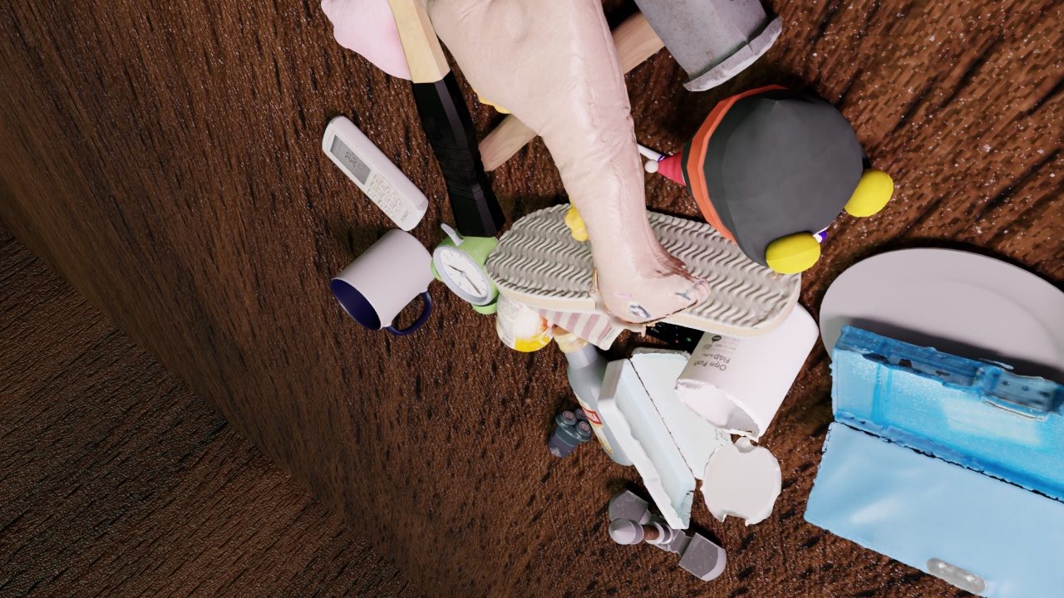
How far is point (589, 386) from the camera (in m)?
0.773
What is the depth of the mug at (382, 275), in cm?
90.4
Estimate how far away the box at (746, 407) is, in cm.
58.1
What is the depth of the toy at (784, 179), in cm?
47.0
